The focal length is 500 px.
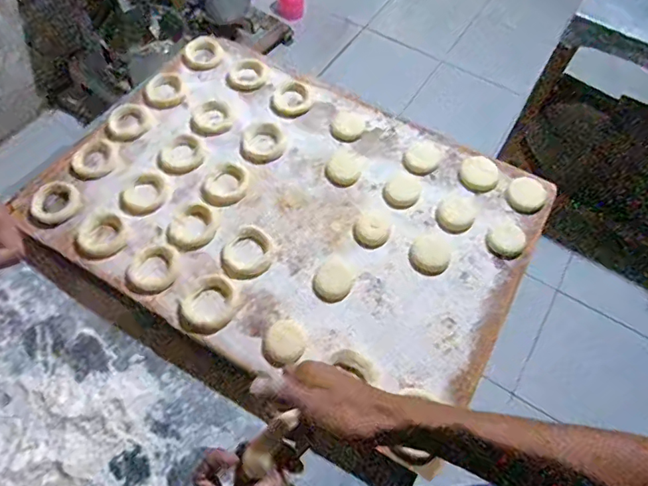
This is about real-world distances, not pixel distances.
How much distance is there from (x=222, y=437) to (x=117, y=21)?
5.325 feet

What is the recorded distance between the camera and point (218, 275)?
0.603 m

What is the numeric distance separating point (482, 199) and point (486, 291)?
131 mm

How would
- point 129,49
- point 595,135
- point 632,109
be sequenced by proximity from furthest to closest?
1. point 129,49
2. point 595,135
3. point 632,109

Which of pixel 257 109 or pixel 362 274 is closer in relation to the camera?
pixel 362 274

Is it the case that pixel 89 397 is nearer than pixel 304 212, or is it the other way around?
pixel 89 397

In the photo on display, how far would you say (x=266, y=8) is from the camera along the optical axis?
2.440 meters

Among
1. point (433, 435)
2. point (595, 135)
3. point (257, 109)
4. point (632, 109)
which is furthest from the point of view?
point (257, 109)

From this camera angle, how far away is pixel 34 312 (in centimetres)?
61.8

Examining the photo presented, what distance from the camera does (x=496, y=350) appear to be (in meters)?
0.588

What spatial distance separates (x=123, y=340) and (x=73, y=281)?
0.105 metres

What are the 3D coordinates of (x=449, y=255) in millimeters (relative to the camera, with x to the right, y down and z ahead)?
(158, 15, 633)

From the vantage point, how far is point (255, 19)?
2.273 m

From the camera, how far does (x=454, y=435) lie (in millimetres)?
402

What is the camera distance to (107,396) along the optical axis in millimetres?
566

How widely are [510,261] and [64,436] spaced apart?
1.807 ft

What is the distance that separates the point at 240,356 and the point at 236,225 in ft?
0.558

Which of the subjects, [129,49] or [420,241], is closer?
[420,241]

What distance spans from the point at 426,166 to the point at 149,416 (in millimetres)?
471

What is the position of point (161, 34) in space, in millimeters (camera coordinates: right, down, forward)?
(-602, -771, 1831)

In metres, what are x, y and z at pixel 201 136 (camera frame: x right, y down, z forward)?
(-0.175, -0.153, 0.712)

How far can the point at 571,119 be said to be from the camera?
0.608 metres

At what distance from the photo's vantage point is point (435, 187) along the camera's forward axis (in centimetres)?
67.9
